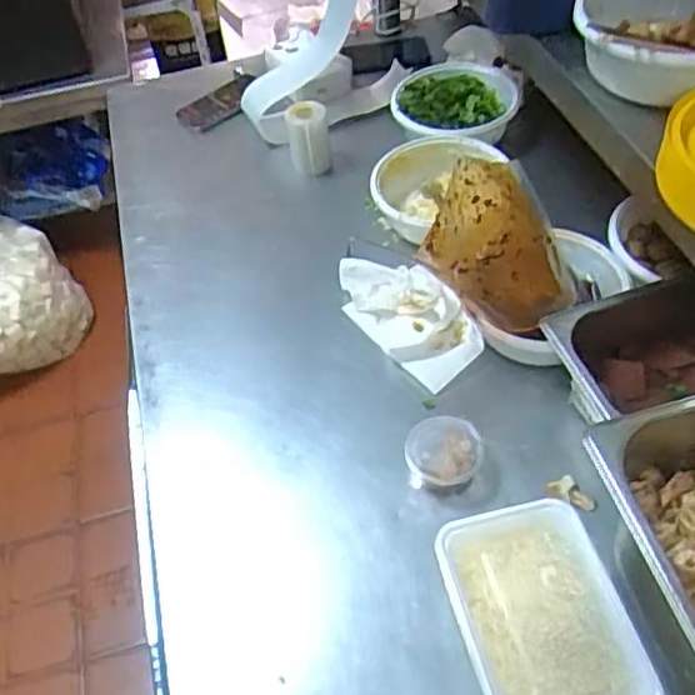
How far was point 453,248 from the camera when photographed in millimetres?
755

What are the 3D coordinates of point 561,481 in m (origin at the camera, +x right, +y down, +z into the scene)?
(0.193, 0.121, 0.671)

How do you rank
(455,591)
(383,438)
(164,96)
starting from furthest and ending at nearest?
(164,96)
(383,438)
(455,591)

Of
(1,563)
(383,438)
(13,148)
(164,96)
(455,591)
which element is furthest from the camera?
(13,148)

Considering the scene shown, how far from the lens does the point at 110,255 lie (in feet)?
7.696

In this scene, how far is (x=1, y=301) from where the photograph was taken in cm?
183.9

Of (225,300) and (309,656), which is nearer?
(309,656)

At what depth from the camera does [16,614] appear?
1.494 metres

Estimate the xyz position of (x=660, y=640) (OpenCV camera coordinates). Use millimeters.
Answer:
(233, 218, 553)

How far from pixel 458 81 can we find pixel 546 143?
15.0cm

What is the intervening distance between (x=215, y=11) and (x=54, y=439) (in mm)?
1680

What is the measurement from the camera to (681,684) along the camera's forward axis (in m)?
0.535

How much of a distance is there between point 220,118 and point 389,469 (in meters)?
0.673

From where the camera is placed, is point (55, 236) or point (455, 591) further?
point (55, 236)

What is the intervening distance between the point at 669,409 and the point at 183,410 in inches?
18.35

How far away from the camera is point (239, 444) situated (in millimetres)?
742

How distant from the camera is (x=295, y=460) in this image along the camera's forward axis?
28.72 inches

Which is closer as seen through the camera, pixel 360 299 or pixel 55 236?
pixel 360 299

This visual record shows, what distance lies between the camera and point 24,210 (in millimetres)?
2157

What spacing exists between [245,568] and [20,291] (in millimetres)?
1413

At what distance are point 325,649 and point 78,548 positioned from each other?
1133mm

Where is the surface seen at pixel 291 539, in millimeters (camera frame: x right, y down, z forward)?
(-51, 174, 676)

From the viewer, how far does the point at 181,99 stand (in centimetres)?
118.4
